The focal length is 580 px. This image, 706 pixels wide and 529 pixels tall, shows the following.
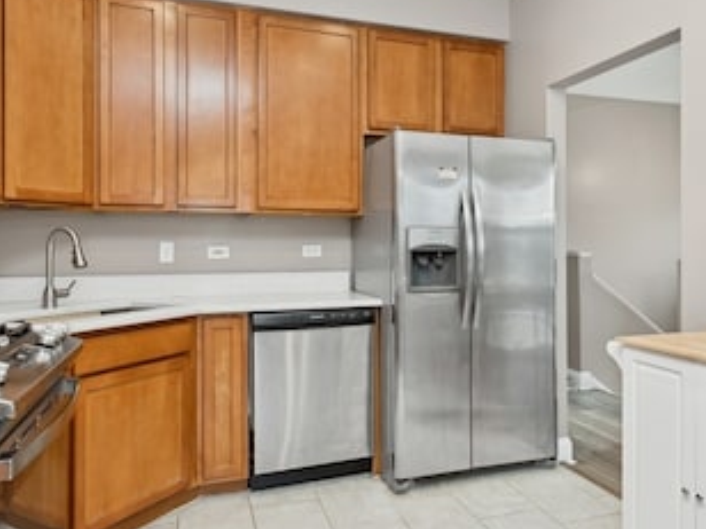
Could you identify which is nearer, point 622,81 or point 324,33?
point 324,33

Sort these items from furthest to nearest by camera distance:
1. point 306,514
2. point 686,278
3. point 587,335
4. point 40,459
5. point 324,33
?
point 587,335, point 324,33, point 306,514, point 686,278, point 40,459

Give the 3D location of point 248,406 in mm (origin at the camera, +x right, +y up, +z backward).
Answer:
(-483, -670, -2870)

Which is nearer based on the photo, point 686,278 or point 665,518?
point 665,518

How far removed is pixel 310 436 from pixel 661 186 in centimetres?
439

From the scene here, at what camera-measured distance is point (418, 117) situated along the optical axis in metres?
3.35

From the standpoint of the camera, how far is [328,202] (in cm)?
323

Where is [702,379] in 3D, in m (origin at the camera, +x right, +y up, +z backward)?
(1.02, -0.33, -1.64)

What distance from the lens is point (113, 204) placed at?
2.91 m

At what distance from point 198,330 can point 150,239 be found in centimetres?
76

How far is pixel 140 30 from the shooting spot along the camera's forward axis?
292cm

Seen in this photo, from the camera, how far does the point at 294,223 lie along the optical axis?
11.5ft

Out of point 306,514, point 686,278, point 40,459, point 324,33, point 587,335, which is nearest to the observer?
point 40,459

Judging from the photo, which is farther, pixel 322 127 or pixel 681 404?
pixel 322 127

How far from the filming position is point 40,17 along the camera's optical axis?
259cm

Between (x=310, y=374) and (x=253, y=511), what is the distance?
25.6 inches

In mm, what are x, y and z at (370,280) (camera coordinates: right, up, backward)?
(109, -79, -3199)

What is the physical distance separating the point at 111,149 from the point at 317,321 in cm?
130

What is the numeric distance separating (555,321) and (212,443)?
73.0 inches

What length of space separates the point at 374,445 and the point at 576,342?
256cm

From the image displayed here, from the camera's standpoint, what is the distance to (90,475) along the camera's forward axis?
2.35 meters

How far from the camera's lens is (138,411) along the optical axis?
254 cm

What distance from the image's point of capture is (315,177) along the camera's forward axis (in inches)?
126
